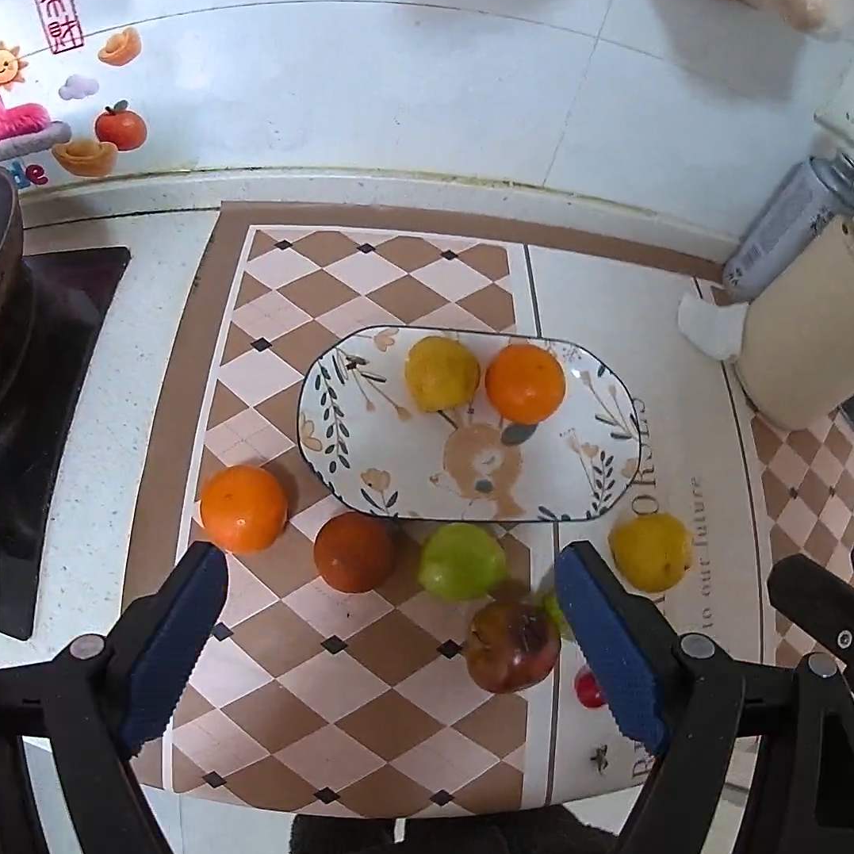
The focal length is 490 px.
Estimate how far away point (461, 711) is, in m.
0.30
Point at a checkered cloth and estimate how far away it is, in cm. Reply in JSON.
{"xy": [326, 702], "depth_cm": 30.1}
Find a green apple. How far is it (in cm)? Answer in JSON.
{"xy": [462, 559], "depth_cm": 30.4}
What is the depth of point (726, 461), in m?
0.40
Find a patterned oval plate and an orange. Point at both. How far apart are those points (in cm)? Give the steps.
Patterned oval plate: at (383, 455), depth ≈ 37.3 cm
Orange: at (524, 377), depth ≈ 35.5 cm
Difference in the image plane ≈ 12.2 cm
Depth difference = 37.3 - 35.5 = 1.8 cm
Total distance = √(difference in the image plane² + depth difference²) = √(12.2² + 1.8²) = 12.3 cm
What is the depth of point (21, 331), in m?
0.34
